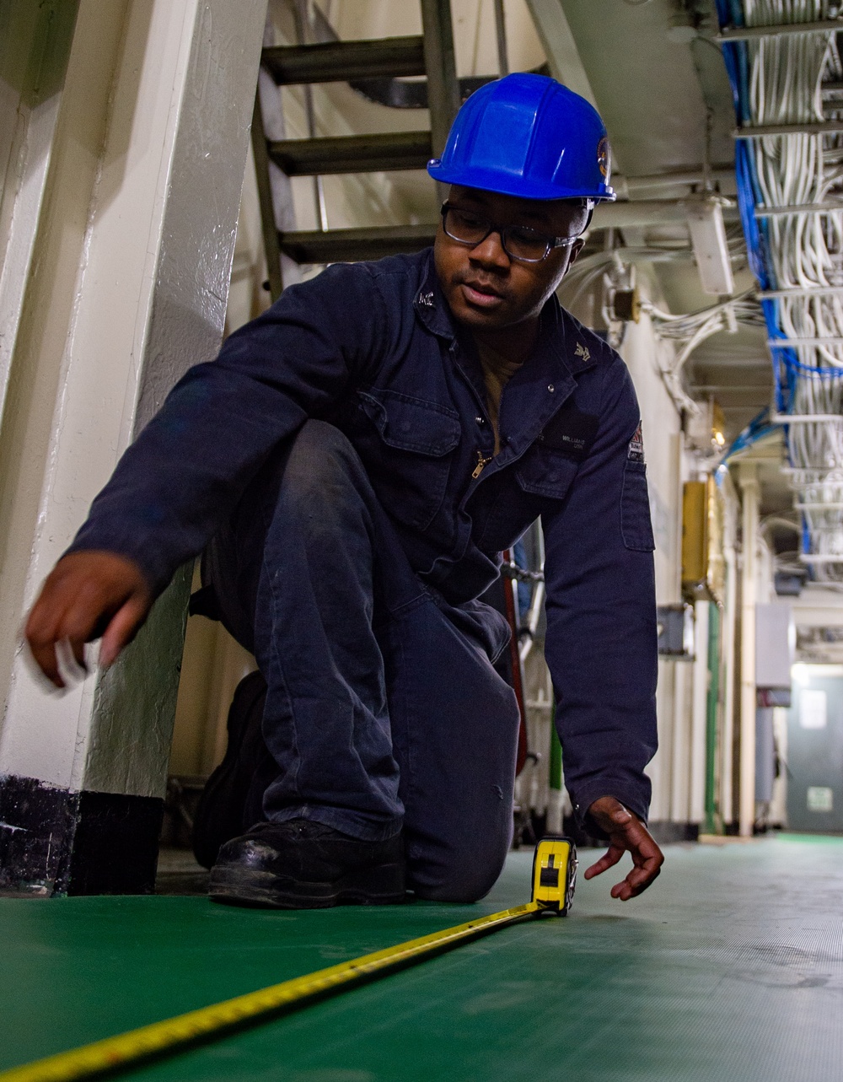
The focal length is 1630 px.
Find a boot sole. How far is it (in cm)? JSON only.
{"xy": [305, 891], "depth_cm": 149.2}
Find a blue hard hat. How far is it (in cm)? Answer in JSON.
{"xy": [527, 142], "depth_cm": 169.2}
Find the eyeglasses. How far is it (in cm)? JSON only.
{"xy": [507, 234], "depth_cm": 167.6}
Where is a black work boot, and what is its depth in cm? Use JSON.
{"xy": [233, 773], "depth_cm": 170.7}
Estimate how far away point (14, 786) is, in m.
1.52
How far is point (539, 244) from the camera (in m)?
1.68
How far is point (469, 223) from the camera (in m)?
1.68
